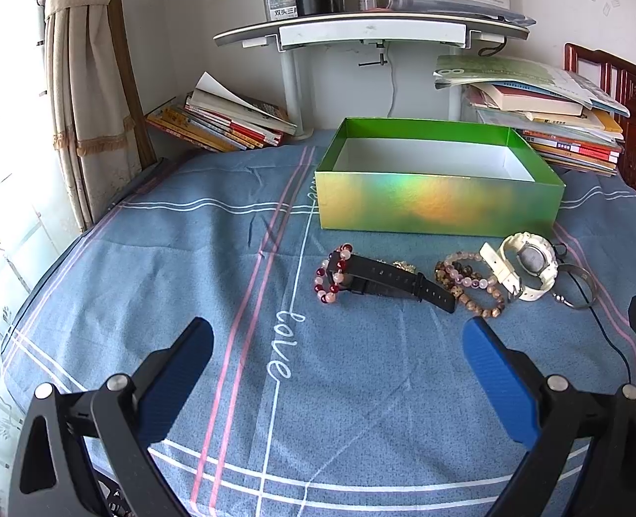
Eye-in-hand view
Query: Now determine: the surface at (382,313) or the surface at (363,222), which is farther from the camera?
Result: The surface at (363,222) is deeper.
Query: Tell me how far it is between the surface at (382,313) and the surface at (332,318).
Result: It comes to 41 millimetres.
Query: Guess how far the surface at (117,209) is from the lens.
Result: 458 millimetres from the camera.
Query: Along the viewing direction, how far away is the surface at (386,222)?
Result: It's 319 millimetres away.
Query: The surface at (332,318) or the surface at (123,278): which one is nearer the camera?
Result: The surface at (332,318) is nearer the lens.
